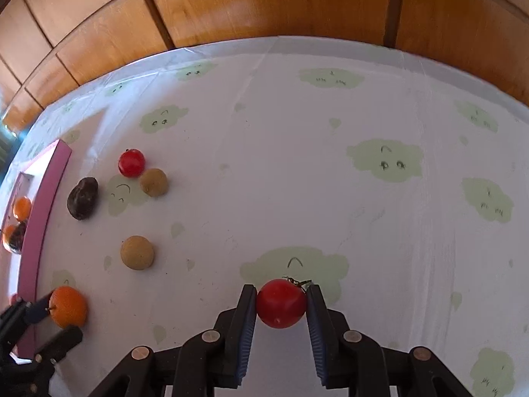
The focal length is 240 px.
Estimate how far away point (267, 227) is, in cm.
15.9
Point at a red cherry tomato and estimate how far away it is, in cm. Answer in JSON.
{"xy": [281, 303], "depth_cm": 10.8}
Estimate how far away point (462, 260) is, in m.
0.133
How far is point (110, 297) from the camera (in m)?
0.150
